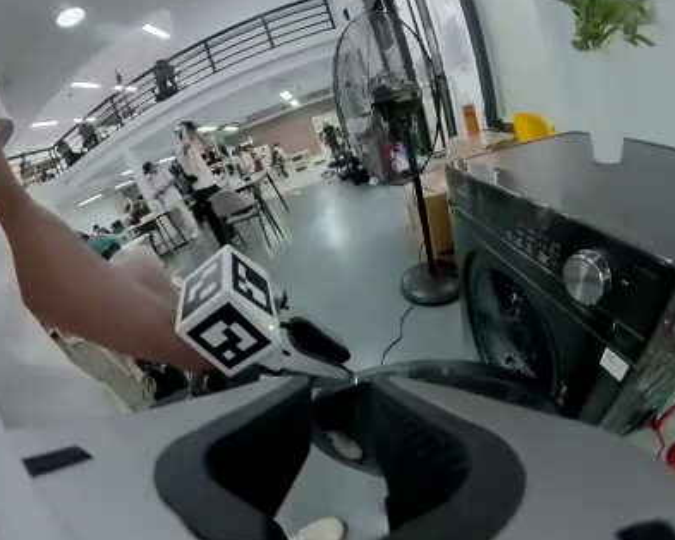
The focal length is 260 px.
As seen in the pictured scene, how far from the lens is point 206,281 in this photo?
0.690ft

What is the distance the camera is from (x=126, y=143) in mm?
4470

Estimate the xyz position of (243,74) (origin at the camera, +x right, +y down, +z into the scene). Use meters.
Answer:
(-1.905, -3.865, 4.225)

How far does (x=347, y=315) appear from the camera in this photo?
158.8 cm

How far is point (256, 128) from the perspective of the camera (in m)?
5.051

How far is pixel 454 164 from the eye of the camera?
1.988 feet

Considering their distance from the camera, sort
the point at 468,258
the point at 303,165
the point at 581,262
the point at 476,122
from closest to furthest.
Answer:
the point at 581,262 < the point at 468,258 < the point at 476,122 < the point at 303,165

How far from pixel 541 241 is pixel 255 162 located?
5492 mm

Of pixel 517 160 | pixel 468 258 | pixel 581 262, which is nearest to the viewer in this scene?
pixel 581 262

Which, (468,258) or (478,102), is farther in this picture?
(478,102)

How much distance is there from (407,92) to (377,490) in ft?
5.201

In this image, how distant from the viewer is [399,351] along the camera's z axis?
4.034 feet

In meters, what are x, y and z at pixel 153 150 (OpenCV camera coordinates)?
(-4.041, -2.560, 4.657)

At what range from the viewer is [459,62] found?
68.87 inches

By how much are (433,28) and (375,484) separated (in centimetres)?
336.8

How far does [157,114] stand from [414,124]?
5861mm

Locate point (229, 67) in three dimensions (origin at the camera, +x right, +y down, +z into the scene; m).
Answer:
(-2.178, -3.989, 4.107)

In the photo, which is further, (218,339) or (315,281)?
(315,281)

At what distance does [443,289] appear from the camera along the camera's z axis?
1.407 m

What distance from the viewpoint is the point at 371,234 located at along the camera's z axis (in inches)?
94.48

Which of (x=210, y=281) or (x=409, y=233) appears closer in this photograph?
(x=210, y=281)

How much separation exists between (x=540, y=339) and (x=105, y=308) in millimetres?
622

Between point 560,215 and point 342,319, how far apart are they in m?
1.386
